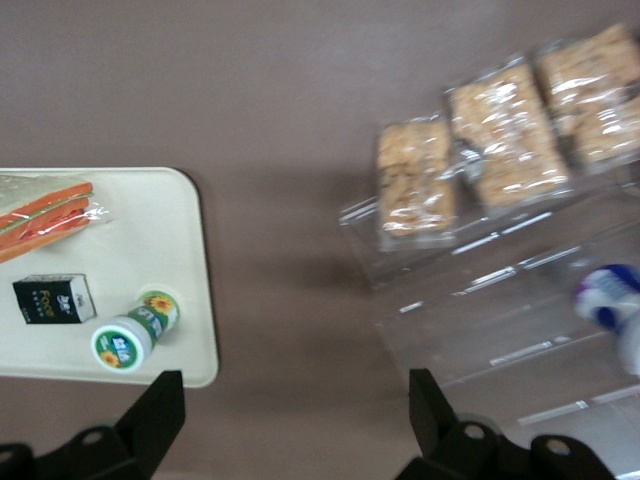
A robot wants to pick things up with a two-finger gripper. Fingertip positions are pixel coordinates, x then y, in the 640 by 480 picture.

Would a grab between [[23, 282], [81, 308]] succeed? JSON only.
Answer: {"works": false, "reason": "finger_hits_object"}

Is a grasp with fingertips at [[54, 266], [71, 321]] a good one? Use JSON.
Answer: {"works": true}

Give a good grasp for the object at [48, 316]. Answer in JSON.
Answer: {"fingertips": [[63, 261], [86, 327]]}

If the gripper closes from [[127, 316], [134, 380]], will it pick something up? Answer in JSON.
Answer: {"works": false, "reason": "finger_hits_object"}

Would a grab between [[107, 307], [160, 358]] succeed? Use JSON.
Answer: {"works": true}

